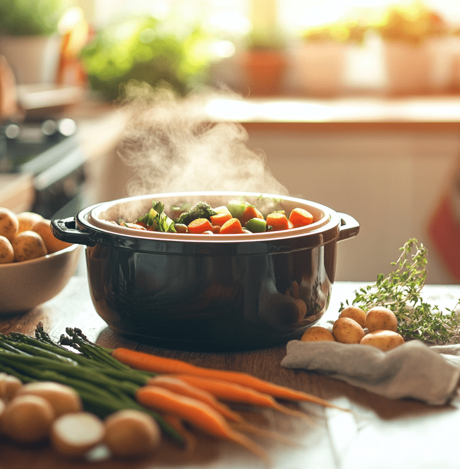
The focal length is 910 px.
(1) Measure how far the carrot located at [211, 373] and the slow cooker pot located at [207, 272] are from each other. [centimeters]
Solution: Straight line: 10.1 centimeters.
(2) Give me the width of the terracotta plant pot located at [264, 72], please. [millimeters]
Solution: Somewhere near 132 millimeters.
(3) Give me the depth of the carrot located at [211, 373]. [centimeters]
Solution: Maybe 87.3 centimeters.
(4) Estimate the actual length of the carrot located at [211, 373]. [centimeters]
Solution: Probably 22.2 centimeters.
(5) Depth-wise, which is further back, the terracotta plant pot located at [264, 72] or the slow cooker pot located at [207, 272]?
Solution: The terracotta plant pot, by depth.
